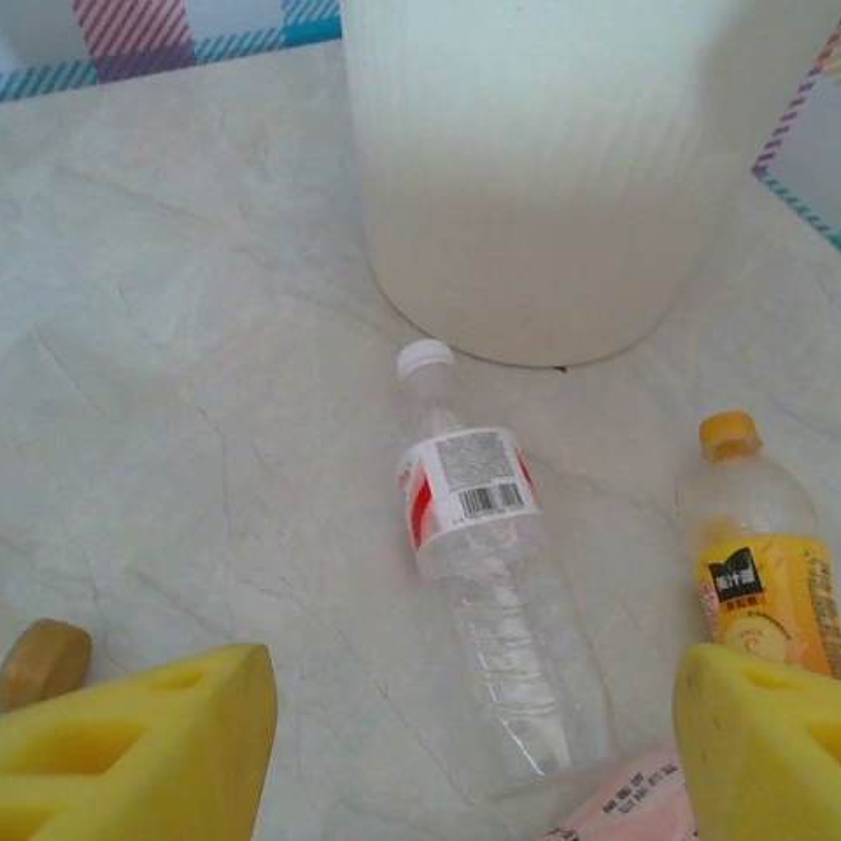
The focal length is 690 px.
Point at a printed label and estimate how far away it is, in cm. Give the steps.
Location: (764, 586)
Edge pixels: (711, 629), (834, 602)
Apparent size = sqrt((834 - 711)^2 + (629 - 602)^2) = 126 px
Real size ≈ 5.5 cm
Distance from the camera = focal length * real size / apparent size = 690 * 5.5 / 126 = 30.1 cm
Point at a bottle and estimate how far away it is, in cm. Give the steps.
Location: (745, 512)
Edge pixels: (696, 573), (819, 538)
Apparent size = sqrt((819 - 696)^2 + (573 - 538)^2) = 128 px
Real size ≈ 5.8 cm
Distance from the camera = focal length * real size / apparent size = 690 * 5.8 / 128 = 31.3 cm
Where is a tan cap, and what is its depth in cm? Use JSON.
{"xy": [44, 666], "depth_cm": 27.4}
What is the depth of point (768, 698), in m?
0.073
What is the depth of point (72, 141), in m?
0.510
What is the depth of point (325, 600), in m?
0.341
